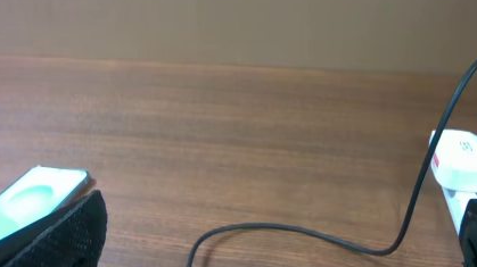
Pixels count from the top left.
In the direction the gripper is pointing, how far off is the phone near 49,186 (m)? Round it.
0.21m

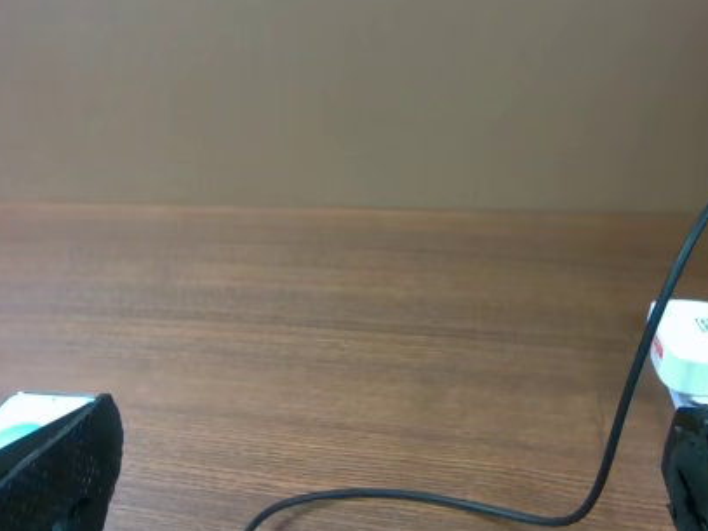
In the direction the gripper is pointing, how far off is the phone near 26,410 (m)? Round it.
0.21m

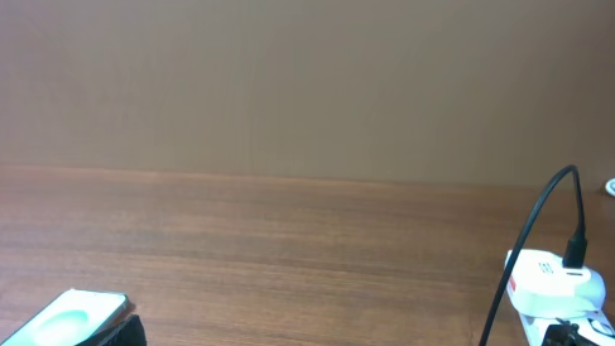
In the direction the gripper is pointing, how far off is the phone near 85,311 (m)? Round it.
0.21m

